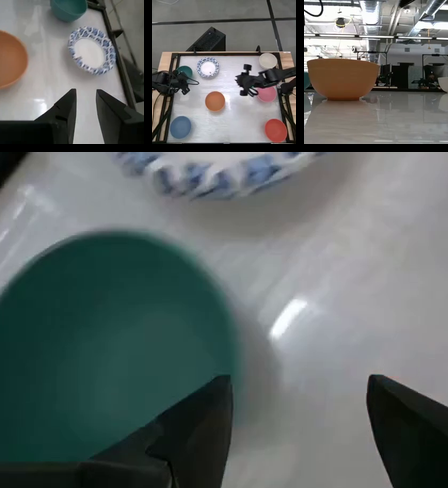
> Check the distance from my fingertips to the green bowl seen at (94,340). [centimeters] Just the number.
19.5
